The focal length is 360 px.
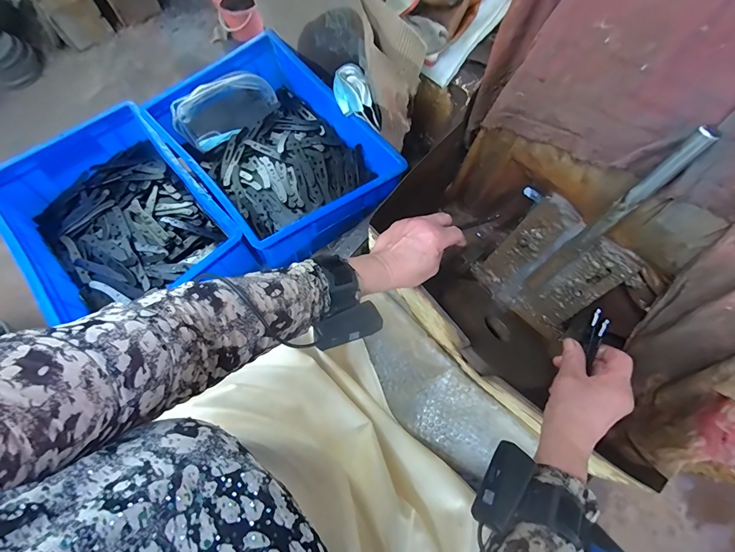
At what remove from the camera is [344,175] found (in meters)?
0.71

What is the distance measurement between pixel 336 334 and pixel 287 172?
1.506 ft

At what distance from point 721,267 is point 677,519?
4.183ft

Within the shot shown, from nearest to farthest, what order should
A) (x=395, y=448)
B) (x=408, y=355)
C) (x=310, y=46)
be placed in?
(x=395, y=448) → (x=408, y=355) → (x=310, y=46)

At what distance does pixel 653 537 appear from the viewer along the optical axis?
1143 mm

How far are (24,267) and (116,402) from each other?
52.5 cm

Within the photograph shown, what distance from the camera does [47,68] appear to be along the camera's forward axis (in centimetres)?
168.1

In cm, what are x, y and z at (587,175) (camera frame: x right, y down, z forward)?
(26.5, -12.1, 44.2)

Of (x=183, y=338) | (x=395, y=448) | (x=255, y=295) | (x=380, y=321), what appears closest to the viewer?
(x=183, y=338)

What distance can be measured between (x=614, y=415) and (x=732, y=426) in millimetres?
173

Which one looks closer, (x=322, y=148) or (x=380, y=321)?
(x=380, y=321)

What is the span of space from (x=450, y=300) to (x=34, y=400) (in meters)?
0.46

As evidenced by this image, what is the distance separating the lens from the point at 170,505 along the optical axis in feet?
0.63

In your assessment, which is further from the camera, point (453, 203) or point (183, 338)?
point (453, 203)

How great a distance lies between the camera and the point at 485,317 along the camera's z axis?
0.57 m

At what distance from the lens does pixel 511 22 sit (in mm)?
456

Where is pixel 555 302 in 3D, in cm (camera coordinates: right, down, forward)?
(29.1, 4.2, 56.5)

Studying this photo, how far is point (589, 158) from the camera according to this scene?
0.43m

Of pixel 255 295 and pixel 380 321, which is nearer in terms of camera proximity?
pixel 255 295

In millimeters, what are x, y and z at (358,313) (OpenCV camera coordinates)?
(-10, 40, 375)

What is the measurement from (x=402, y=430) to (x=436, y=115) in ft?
1.69

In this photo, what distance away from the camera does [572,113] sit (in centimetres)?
42.0

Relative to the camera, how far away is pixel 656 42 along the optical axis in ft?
1.18
